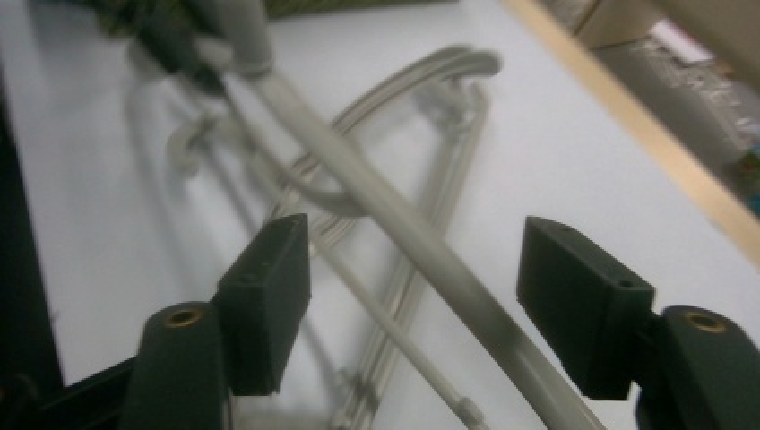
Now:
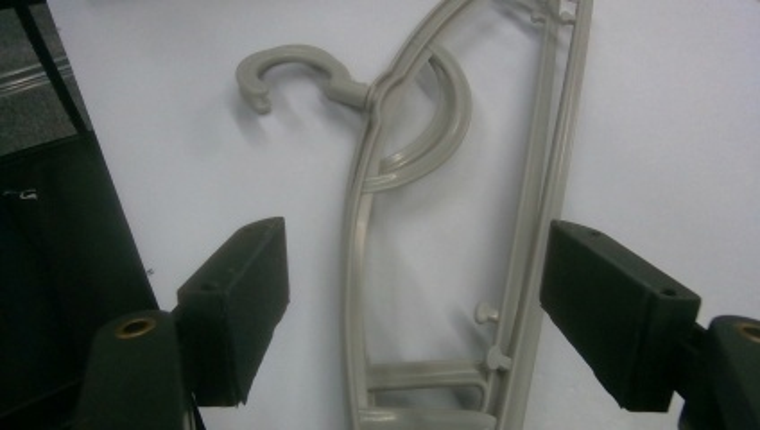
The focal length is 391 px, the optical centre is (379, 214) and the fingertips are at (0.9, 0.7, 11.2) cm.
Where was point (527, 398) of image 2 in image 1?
out of view
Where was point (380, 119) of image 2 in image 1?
[291, 196]
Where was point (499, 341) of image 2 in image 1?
[347, 405]
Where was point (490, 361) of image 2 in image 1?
[335, 419]
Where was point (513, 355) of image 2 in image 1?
[353, 419]
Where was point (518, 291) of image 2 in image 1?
[371, 364]
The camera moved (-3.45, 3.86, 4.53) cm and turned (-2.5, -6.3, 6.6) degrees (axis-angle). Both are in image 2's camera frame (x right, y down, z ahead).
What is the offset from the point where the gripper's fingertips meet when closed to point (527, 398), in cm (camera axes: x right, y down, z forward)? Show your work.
In image 1: out of view, so can't triangulate
Estimated depth ≈ 15.7 cm
Right of the camera = (x - centre x) × depth / focal length = (527 - 379) × 15.7 / 391 = 5.9 cm
Down from the camera = (y - centre y) × depth / focal length = (398 - 214) × 15.7 / 391 = 7.4 cm
From the fingertips = (right, down, depth) - fingertips = (5.9, 7.4, 15.7) - (0.9, 0.7, 11.2) = (5.0, 6.7, 4.5) cm
Would the fingertips close on that exact spot? no
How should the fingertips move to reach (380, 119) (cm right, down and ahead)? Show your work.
In image 1: (291, 196)
Lens distortion: small
With the camera's turn undone = (291, 196) rotated by (2.5, 6.3, -6.6) degrees = (333, 187)
Parallax in y = 187 - 119 = 68 px
Pixels from centre = 187 - 214 = -27 px
Depth = (focal length × move down - pixels from centre × move ahead) / parallax = (391 × 3.86 - (-27) × 4.53) / 68 = (1509.26 - (-122.31)) / 68 = 1631.57 / 68 = 24.0 cm
Right of the camera = (x - centre x) × depth / focal length = (380 - 379) × 24.0 / 391 = 0.1 cm
Down from the camera = (y - centre y) × depth / focal length = (119 - 214) × 24.0 / 391 = -5.8 cm
From the fingertips = (right, down, depth) - fingertips = (0.1, -5.8, 24.0) - (0.9, 0.7, 11.2) = (-0.8, -6.5, 12.8) cm
Would the fingertips close on that exact spot? no
